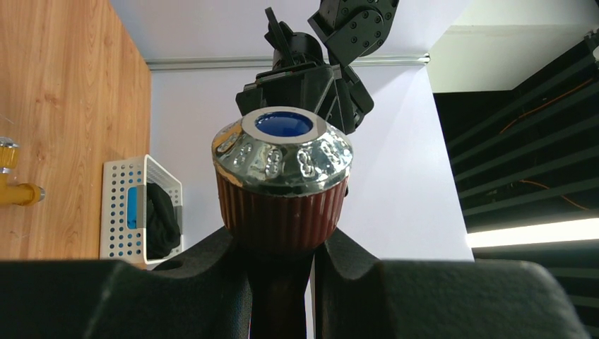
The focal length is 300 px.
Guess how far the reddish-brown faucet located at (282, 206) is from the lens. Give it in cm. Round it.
7 centimetres.
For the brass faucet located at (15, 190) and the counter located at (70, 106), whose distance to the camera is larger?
The counter.
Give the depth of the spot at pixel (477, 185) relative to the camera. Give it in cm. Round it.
245 centimetres.
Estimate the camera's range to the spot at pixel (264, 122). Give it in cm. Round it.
8 centimetres.
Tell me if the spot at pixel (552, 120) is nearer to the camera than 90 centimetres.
No.
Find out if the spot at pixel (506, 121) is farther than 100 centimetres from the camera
Yes.
